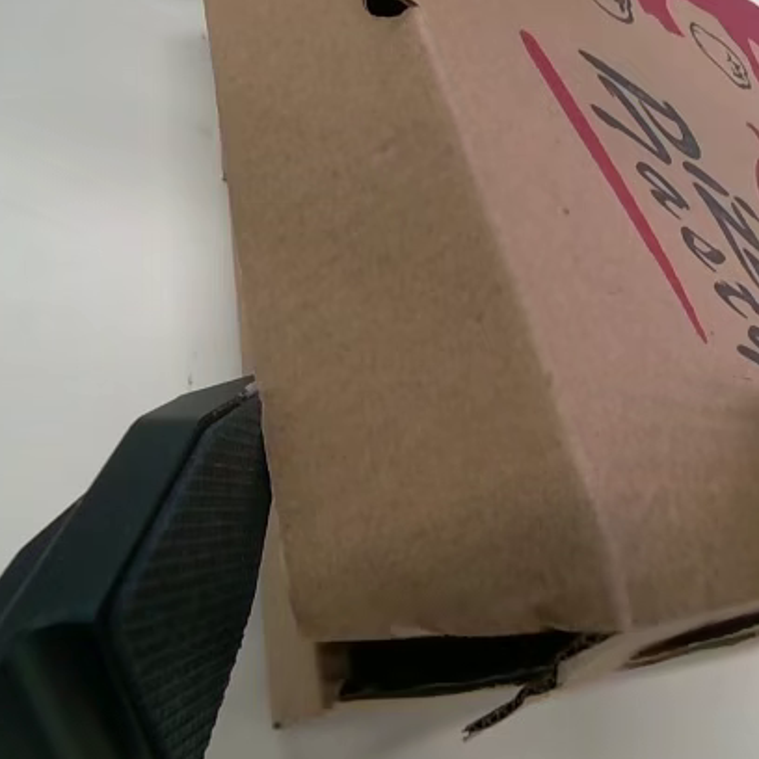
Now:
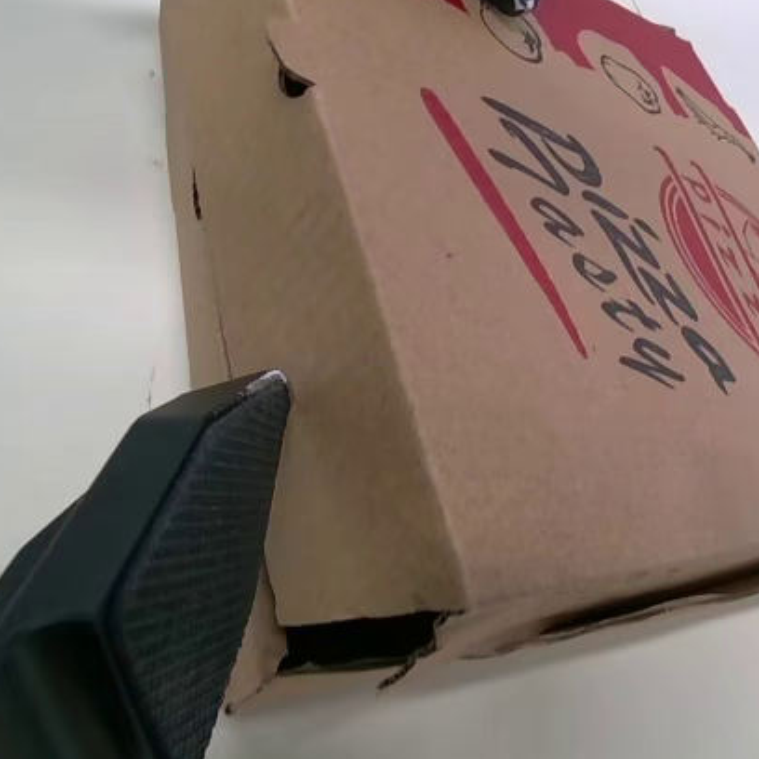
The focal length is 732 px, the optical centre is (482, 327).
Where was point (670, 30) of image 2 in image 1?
[755, 3]
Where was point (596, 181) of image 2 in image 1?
[695, 153]
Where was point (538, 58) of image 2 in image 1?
[629, 18]
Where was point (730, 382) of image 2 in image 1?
out of view
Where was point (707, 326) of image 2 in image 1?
out of view
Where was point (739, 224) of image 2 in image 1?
out of view
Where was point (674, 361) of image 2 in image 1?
out of view
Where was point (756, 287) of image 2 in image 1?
out of view
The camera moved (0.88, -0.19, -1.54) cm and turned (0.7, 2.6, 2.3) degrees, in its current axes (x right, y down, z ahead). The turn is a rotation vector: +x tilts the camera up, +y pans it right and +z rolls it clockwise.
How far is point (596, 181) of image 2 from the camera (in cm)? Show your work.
Match in image 1: (695, 153)
Lens distortion: small
Without the rotation = (695, 153) rotated by (-0.7, -2.6, -2.3) degrees = (652, 157)
Parallax in x = 652 - 596 = 56 px
Pixels from centre = 652 - 482 = 170 px
Depth = (focal length * move right - pixels from centre * move ahead) / parallax = (732 * 0.88 - 170 * (-1.54)) / 56 = (644.16 - (-261.8)) / 56 = 905.96 / 56 = 16.2 cm
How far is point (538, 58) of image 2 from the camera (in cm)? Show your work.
Match in image 1: (629, 18)
Lens distortion: small
Without the rotation = (629, 18) rotated by (-0.7, -2.6, -2.3) degrees = (582, 26)
Parallax in x = 582 - 538 = 44 px
Pixels from centre = 582 - 482 = 100 px
Depth = (focal length * move right - pixels from centre * move ahead) / parallax = (732 * 0.88 - 100 * (-1.54)) / 44 = (644.16 - (-154)) / 44 = 798.16 / 44 = 18.1 cm
